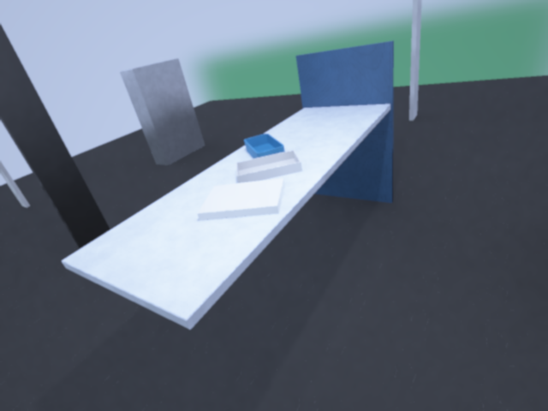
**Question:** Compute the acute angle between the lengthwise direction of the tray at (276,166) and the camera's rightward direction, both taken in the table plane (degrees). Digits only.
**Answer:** 7

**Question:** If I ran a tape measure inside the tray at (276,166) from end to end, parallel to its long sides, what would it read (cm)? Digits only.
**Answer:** 22.6

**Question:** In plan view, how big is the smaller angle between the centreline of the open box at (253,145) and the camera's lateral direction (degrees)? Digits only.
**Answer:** 71

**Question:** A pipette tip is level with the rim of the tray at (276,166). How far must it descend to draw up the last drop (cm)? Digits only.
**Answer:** 3.3

